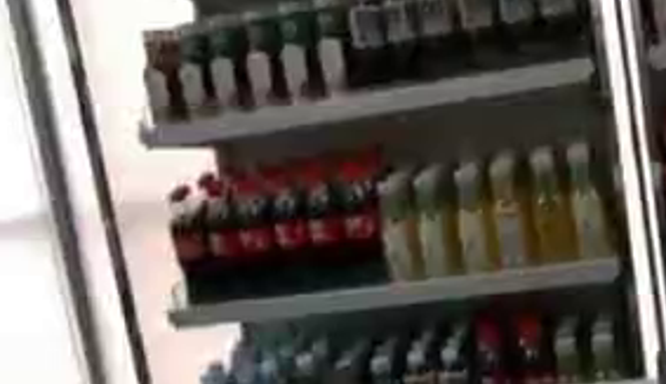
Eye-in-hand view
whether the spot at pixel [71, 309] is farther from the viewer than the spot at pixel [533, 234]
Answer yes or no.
yes
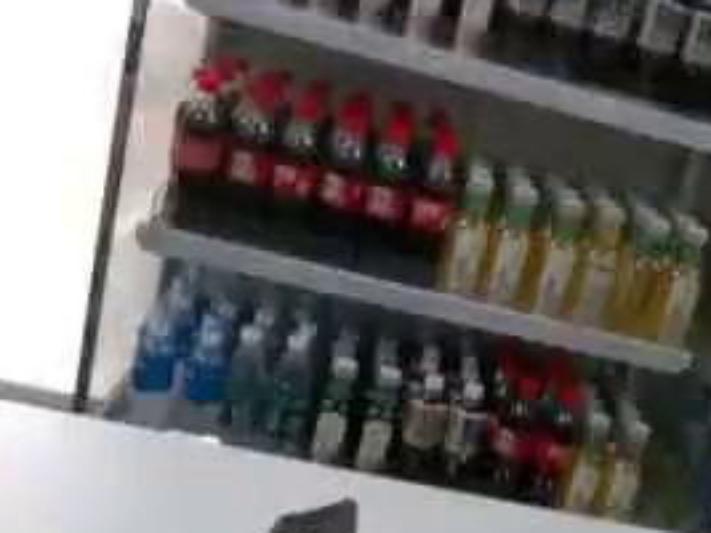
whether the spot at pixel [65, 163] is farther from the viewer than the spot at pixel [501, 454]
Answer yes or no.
yes
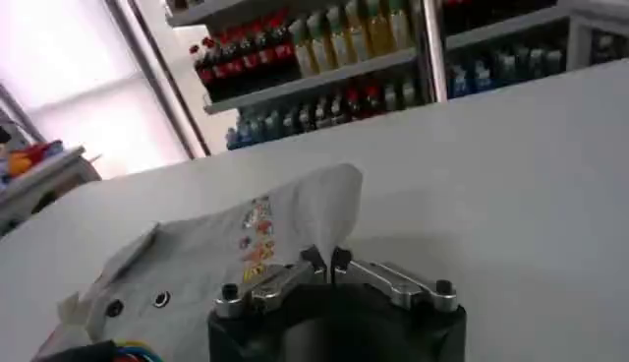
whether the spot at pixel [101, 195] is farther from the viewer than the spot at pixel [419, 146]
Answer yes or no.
yes
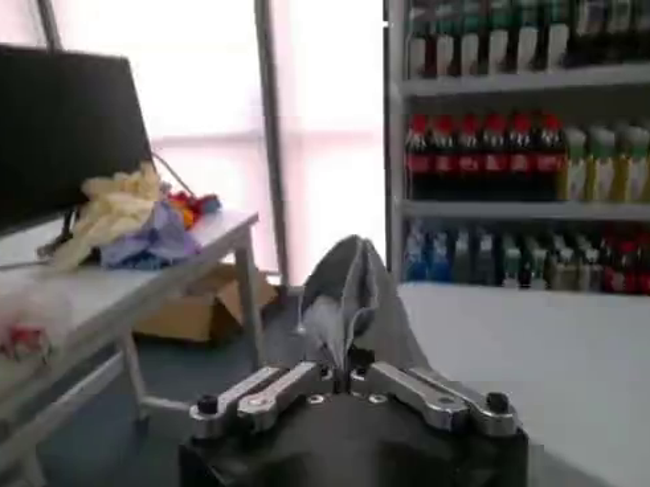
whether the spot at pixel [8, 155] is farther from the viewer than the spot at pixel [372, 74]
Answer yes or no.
no
